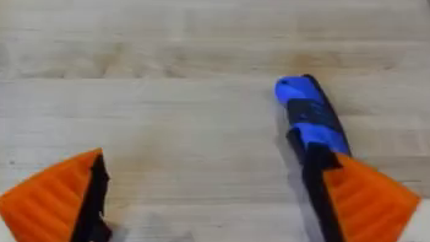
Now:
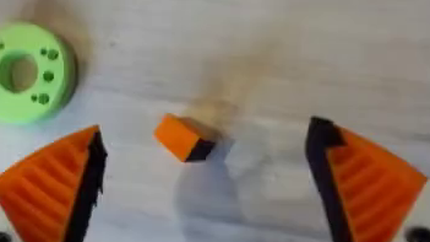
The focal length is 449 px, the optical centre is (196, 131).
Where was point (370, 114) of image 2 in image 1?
[236, 188]
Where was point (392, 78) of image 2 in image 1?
[247, 158]
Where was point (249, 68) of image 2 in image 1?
[134, 165]
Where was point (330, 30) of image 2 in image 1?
[194, 128]
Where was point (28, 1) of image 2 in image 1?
out of view
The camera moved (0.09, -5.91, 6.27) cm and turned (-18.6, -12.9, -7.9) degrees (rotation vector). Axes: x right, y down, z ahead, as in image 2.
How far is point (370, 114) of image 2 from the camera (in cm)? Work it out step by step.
Match in image 1: (236, 188)
Lens distortion: small
With the camera's turn undone = (236, 188) rotated by (18.6, 12.9, 7.9) degrees = (345, 53)
Parallax in y = 53 − 114 = -61 px
Pixels from centre = 53 − 131 = -78 px
Depth = (focal length × move down − pixels from centre × move ahead) ÷ parallax = (449 × (-5.91) − (-78) × 6.27) ÷ (-61) = (-2653.59 − (-489.06)) ÷ (-61) = -2164.53 ÷ (-61) = 35.5 cm
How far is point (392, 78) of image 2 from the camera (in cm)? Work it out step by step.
Match in image 1: (247, 158)
Lens distortion: small
With the camera's turn undone = (247, 158) rotated by (18.6, 12.9, 7.9) degrees = (364, 22)
Parallax in y = 22 − 78 = -56 px
Pixels from centre = 22 − 131 = -109 px
Depth = (focal length × move down − pixels from centre × move ahead) ÷ parallax = (449 × (-5.91) − (-109) × 6.27) ÷ (-56) = (-2653.59 − (-683.43)) ÷ (-56) = -1970.16 ÷ (-56) = 35.2 cm
